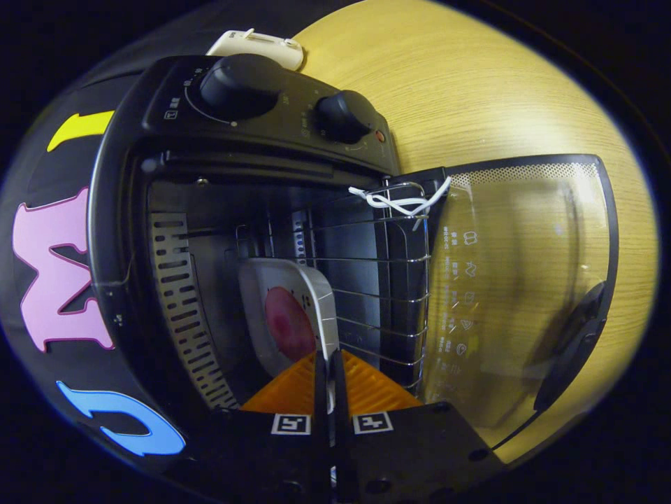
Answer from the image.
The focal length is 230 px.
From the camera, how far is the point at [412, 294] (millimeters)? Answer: 147
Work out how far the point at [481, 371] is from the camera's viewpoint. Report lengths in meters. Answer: 0.122
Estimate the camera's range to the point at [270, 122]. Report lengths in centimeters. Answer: 8.3
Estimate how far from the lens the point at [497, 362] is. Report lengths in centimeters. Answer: 11.5
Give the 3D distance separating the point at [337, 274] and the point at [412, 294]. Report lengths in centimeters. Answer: 6.9
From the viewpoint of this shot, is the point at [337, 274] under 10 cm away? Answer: No.
